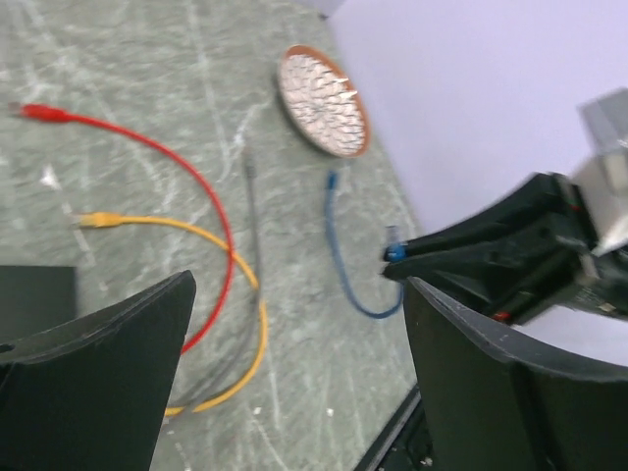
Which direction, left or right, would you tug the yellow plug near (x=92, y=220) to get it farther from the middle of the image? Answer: left
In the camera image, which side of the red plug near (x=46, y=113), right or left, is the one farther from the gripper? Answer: left
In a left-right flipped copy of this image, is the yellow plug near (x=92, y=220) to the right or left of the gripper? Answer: right
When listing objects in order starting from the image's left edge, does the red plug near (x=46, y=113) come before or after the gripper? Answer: before
